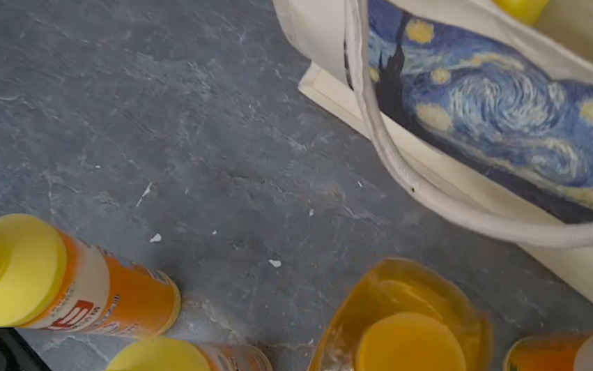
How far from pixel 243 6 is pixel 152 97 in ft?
0.452

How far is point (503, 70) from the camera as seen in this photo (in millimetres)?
254

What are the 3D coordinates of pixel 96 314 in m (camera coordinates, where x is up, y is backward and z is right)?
(-0.073, -0.294, -0.122)

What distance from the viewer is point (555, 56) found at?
20.6cm

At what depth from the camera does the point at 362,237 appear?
0.427 meters

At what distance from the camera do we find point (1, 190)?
48.6 cm

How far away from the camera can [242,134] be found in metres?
0.472

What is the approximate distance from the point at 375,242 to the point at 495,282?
10.8cm

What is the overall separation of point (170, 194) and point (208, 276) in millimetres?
86

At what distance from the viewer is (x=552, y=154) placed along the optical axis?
0.924 feet

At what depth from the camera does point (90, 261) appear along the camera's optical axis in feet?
0.907

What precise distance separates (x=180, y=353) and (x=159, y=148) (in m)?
0.291

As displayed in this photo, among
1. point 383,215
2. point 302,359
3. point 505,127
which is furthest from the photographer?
point 383,215

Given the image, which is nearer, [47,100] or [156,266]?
[156,266]

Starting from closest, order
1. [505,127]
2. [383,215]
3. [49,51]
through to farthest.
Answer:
1. [505,127]
2. [383,215]
3. [49,51]

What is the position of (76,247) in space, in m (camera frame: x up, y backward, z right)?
(-0.032, -0.269, -0.123)

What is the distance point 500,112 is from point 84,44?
1.479 ft

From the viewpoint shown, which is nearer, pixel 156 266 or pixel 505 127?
pixel 505 127

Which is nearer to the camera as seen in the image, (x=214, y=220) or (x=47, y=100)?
(x=214, y=220)

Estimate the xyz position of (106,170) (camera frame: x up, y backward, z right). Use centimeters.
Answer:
(1.5, -47.8, -19.1)

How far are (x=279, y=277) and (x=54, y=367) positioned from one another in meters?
0.211

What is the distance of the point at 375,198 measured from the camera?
437mm

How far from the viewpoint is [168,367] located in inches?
8.26
